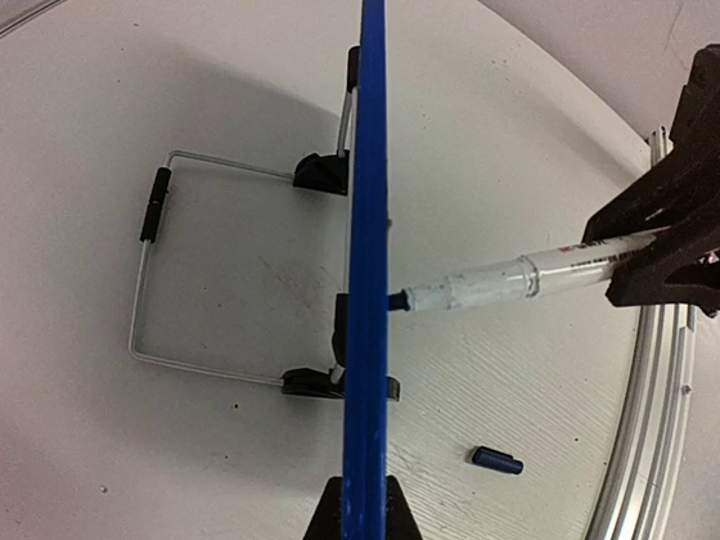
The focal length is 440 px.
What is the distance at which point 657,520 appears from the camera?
0.30 m

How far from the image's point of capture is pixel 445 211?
371 millimetres

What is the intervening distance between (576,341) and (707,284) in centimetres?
29.0

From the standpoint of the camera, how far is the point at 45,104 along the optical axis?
0.919 ft

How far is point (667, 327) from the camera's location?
0.41 m

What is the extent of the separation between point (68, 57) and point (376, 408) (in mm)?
421

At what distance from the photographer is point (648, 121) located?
614 mm

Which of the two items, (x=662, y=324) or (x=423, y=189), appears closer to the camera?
(x=423, y=189)

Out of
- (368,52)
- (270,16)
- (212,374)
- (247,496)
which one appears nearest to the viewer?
(368,52)

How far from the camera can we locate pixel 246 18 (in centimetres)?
39.6

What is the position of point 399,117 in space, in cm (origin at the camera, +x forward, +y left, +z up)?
(40.2, -3.7, 14.6)

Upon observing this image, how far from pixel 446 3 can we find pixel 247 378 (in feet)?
1.90

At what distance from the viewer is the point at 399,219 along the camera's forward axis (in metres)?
0.35

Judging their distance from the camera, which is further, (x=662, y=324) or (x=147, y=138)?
(x=662, y=324)

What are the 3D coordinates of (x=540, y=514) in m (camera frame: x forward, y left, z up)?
(0.283, -0.139, -0.190)

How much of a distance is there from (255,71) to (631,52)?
58.6 centimetres

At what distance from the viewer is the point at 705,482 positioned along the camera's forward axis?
13.77 inches

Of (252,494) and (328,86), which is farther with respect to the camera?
(328,86)

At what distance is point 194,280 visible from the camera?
0.893 feet

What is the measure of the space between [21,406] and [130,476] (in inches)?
3.17

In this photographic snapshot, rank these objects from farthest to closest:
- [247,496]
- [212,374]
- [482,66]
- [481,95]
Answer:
1. [482,66]
2. [481,95]
3. [212,374]
4. [247,496]

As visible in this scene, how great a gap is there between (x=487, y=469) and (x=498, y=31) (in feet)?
1.92

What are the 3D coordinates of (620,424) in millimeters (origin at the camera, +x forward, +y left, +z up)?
(346, -246, -147)
